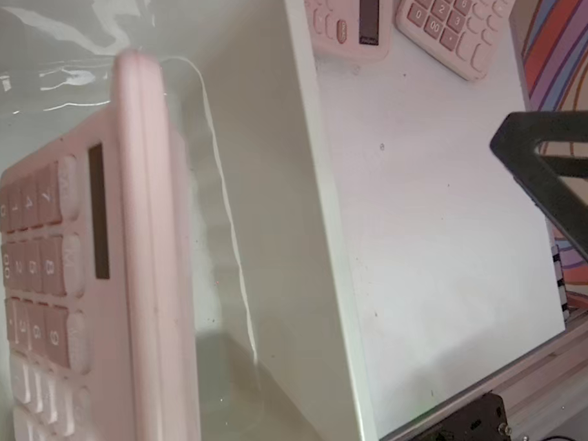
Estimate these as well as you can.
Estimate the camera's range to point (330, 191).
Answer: about 0.238 m
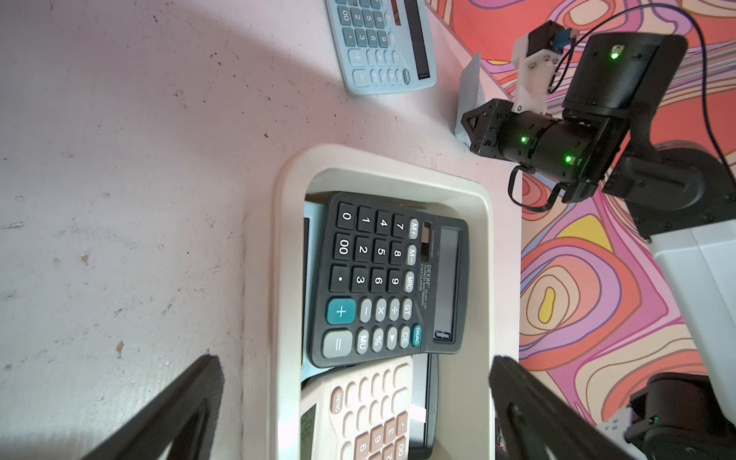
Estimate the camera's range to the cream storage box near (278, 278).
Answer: about 0.113 m
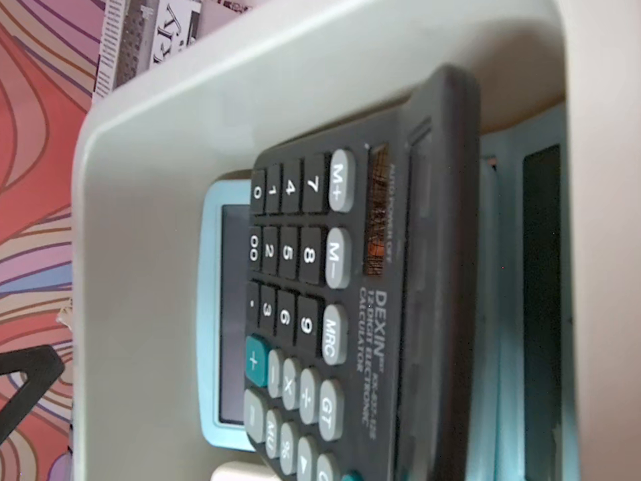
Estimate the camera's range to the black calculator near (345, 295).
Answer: about 0.119 m
